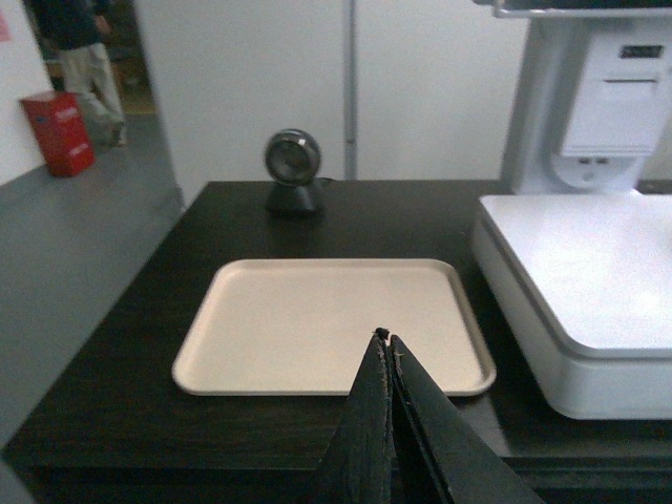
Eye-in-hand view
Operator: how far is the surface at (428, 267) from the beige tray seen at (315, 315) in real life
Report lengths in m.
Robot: roughly 0.169m
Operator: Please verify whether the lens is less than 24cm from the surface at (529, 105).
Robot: no
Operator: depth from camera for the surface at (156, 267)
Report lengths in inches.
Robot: roughly 22.5in
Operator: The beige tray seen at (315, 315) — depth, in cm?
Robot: roughly 48.3cm
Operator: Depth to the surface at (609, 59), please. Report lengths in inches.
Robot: roughly 19.6in
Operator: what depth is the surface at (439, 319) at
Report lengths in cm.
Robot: roughly 47.1cm
